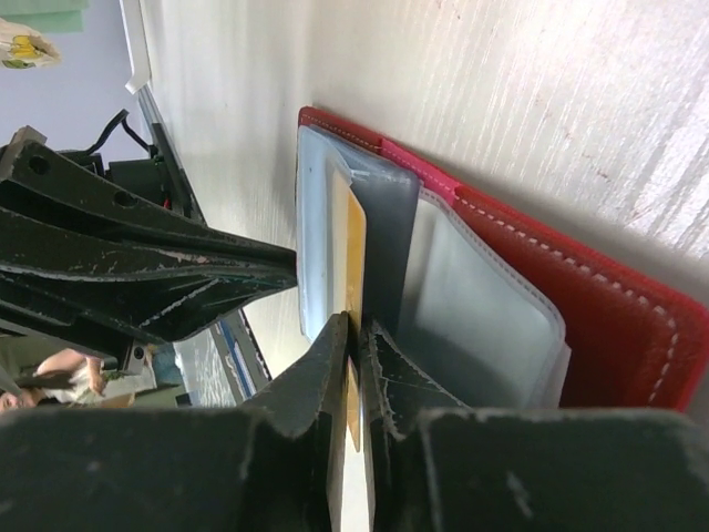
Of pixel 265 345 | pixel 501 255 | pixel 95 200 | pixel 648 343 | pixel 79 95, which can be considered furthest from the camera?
pixel 79 95

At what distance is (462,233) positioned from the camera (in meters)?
0.110

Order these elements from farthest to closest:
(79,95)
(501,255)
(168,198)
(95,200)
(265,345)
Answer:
(79,95)
(168,198)
(265,345)
(95,200)
(501,255)

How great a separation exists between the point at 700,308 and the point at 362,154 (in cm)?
9.3

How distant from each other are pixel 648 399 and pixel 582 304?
19 millimetres

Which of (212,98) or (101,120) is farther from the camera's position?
(101,120)

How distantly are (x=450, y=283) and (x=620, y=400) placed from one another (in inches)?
1.76

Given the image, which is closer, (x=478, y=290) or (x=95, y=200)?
(x=478, y=290)

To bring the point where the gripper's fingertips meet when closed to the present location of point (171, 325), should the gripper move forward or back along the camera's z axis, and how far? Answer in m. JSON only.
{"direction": "forward", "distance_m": 0.082}

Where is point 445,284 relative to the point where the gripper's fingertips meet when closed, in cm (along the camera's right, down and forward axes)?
(2.3, -1.3, -3.2)

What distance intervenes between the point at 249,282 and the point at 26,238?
8.6cm

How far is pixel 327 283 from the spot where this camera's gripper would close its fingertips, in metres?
0.020

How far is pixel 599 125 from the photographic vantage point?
0.082 meters

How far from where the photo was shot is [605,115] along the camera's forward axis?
0.081 metres

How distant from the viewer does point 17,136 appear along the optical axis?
203 millimetres

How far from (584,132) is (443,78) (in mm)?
43

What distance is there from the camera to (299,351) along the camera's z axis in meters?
0.258

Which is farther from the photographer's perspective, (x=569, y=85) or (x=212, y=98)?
(x=212, y=98)

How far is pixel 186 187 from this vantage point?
0.496m

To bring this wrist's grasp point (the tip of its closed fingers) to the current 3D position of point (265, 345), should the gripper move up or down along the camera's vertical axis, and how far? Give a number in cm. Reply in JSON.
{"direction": "down", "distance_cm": 3.6}

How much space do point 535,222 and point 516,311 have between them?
1.9 centimetres

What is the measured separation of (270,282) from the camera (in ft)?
0.711

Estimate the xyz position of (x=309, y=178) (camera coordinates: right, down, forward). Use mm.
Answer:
(-15, -30, 165)

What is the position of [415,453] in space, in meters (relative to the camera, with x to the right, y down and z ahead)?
(0.004, 0.013, 0.033)

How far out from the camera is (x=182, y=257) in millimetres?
201

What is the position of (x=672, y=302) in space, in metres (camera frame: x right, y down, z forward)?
(0.050, 0.006, 0.074)

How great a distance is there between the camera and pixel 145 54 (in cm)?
60.1
